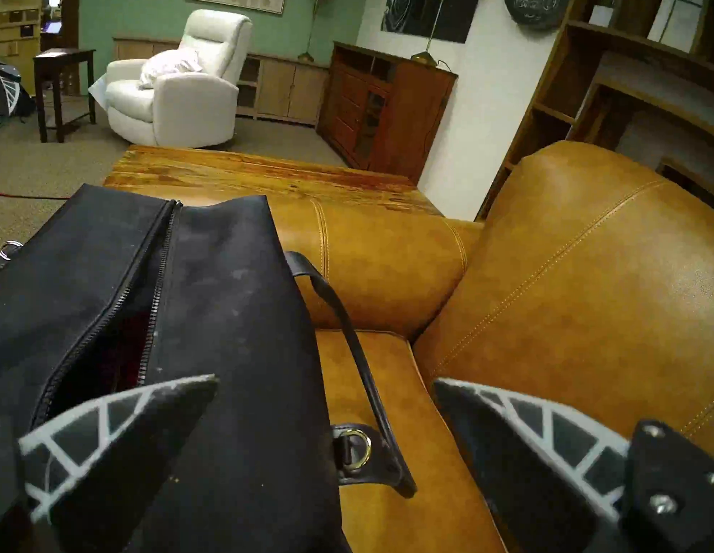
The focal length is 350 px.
The front-to-back separation from pixel (27, 194) back to pixel (101, 27) is 147.2 centimetres.
Of pixel (589, 351) and pixel (225, 217), the one in front from the camera's view is pixel (225, 217).
Of the two, pixel (362, 241) and pixel (542, 489), the farther is pixel (362, 241).
In this image, the depth of pixel (370, 534) is roughly 35.3 centimetres.
